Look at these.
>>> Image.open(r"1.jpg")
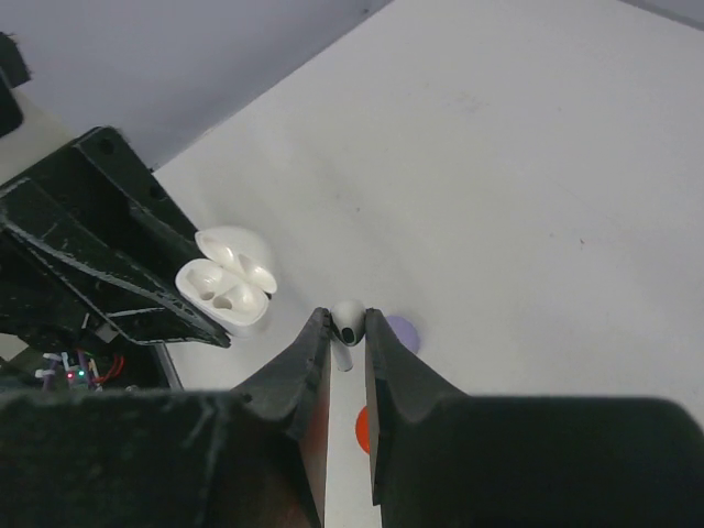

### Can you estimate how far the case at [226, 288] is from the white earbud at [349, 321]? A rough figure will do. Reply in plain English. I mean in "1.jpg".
The straight-line distance between the white earbud at [349, 321] and the case at [226, 288] is 0.08 meters.

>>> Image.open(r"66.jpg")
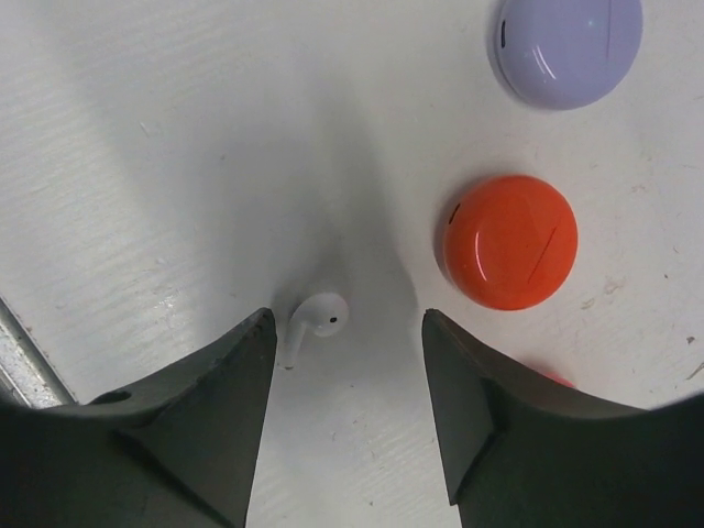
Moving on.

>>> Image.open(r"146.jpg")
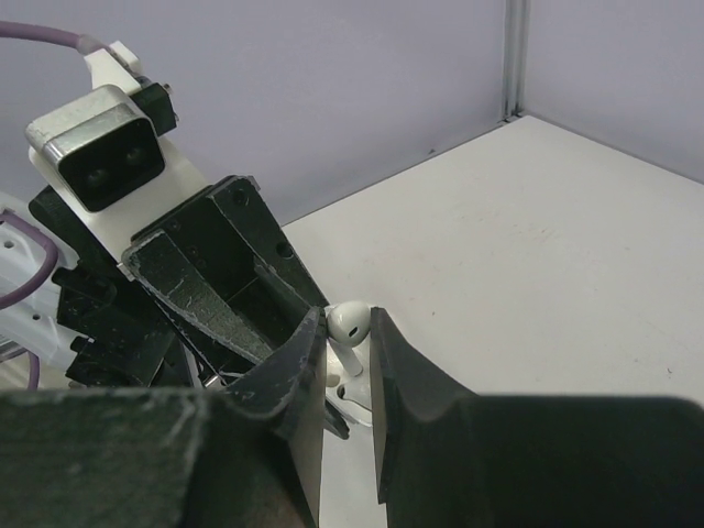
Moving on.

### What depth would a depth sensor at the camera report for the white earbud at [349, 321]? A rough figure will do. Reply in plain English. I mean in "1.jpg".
The white earbud at [349, 321] has a depth from the camera of 0.14 meters.

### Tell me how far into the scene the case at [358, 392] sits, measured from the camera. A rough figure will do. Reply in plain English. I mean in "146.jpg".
The case at [358, 392] appears at a camera distance of 0.17 meters.

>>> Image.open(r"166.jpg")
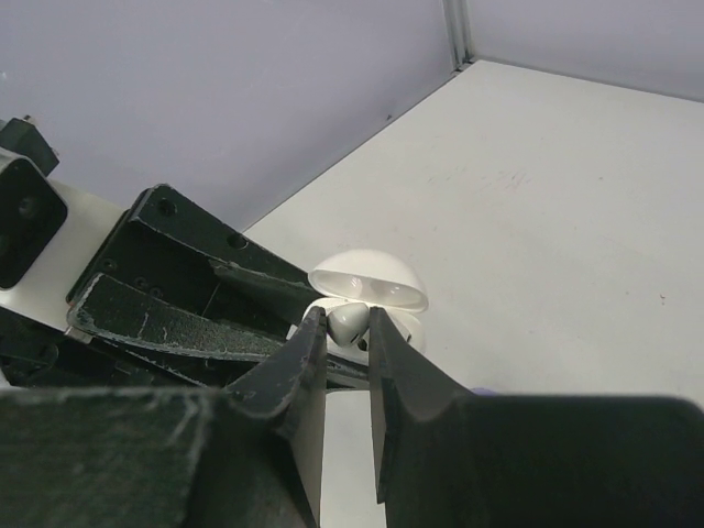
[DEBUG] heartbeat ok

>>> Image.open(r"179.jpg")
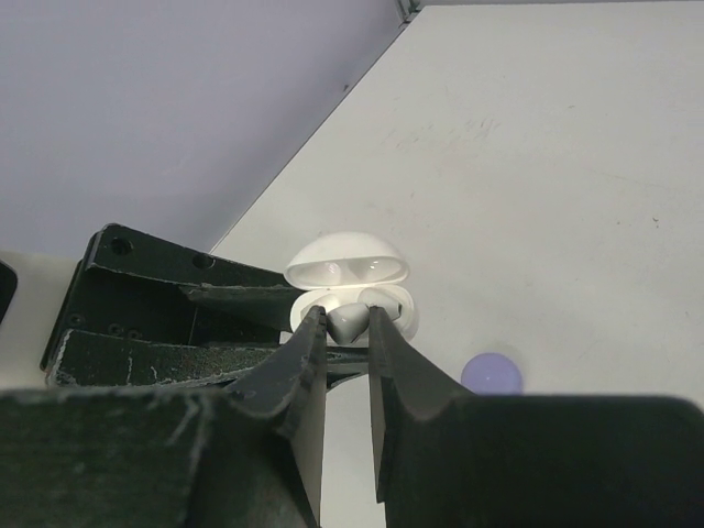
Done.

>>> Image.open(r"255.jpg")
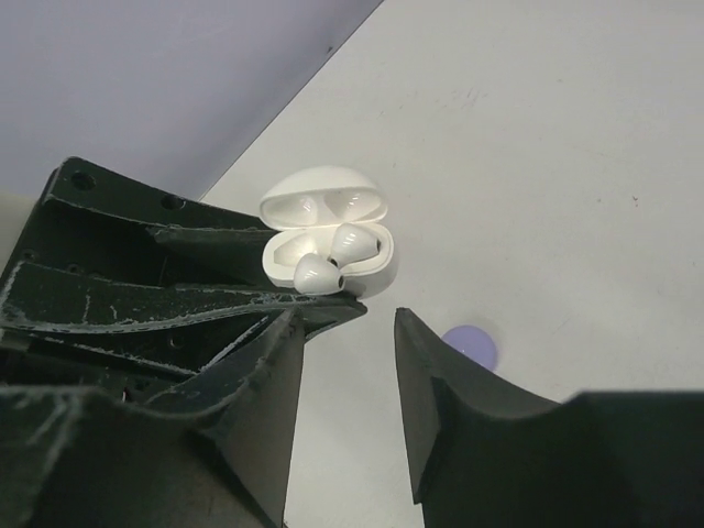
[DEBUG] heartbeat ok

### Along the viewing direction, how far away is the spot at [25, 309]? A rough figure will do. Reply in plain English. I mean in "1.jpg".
From where the picture was taken, the spot at [25, 309] is about 0.37 meters away.

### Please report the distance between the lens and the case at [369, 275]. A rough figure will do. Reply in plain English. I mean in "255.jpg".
By my estimate, the case at [369, 275] is 0.15 meters from the camera.

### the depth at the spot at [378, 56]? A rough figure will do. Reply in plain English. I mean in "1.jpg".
The camera sees the spot at [378, 56] at a depth of 0.61 meters.

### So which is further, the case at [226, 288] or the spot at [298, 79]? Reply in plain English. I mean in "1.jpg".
Of the case at [226, 288] and the spot at [298, 79], the one with the larger depth is the spot at [298, 79].

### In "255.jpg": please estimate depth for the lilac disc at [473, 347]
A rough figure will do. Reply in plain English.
The z-distance from the camera to the lilac disc at [473, 347] is 0.35 meters.

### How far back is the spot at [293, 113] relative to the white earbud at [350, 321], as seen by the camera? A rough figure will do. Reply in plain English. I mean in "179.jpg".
The depth of the spot at [293, 113] exceeds that of the white earbud at [350, 321] by 0.58 meters.

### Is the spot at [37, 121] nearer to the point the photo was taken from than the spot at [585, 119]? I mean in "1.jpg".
yes

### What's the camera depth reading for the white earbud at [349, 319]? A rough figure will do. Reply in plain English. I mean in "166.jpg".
The range from the camera to the white earbud at [349, 319] is 0.15 meters.

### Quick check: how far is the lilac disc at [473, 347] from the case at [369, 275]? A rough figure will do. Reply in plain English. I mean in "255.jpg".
From the lilac disc at [473, 347] to the case at [369, 275] it is 0.23 meters.

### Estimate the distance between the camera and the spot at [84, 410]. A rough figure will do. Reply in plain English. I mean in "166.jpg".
By my estimate, the spot at [84, 410] is 0.03 meters from the camera.

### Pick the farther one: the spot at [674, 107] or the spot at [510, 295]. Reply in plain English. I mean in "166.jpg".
Of the spot at [674, 107] and the spot at [510, 295], the camera is farther from the spot at [674, 107].

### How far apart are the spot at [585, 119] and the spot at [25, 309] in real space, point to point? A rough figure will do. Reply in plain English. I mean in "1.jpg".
The actual distance between the spot at [585, 119] and the spot at [25, 309] is close to 0.59 meters.

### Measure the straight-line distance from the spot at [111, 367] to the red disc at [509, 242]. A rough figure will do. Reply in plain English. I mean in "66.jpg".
The red disc at [509, 242] lies at a distance from the spot at [111, 367] of about 0.14 meters.

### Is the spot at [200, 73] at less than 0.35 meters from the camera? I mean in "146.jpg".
no

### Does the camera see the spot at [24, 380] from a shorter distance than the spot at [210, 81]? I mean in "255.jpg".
yes

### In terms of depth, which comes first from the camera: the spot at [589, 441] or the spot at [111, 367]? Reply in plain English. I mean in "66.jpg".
The spot at [589, 441] and the spot at [111, 367] differ in depth, and the closer of them is the spot at [589, 441].

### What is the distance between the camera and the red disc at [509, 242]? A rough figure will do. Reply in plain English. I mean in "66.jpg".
Looking through the camera, the red disc at [509, 242] is about 0.15 meters away.

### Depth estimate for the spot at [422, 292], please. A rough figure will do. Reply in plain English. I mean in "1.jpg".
The depth at the spot at [422, 292] is 0.43 meters.

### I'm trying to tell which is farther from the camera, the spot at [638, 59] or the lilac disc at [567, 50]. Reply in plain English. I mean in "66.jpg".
When the spot at [638, 59] and the lilac disc at [567, 50] are compared by camera distance, the farther is the spot at [638, 59].

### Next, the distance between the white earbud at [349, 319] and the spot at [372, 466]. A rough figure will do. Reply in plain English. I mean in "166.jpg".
The Euclidean distance from the white earbud at [349, 319] to the spot at [372, 466] measures 0.28 meters.

